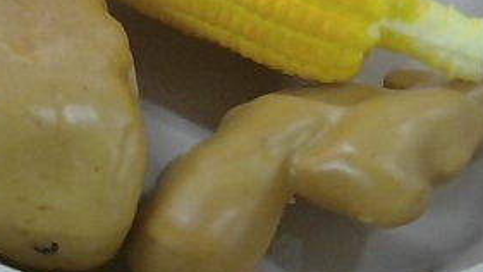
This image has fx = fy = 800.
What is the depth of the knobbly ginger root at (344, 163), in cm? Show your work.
Actual span: about 4.1 cm
Opposite edges: (313, 88), (369, 223)
Apparent span = sqrt((369 - 313)^2 + (223 - 88)^2) = 146 px
Depth = focal length * actual span / apparent span = 800 * 4.1 / 146 = 22.5 cm
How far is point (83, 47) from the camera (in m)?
0.20
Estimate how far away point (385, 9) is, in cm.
21.3
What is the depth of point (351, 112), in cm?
21.7
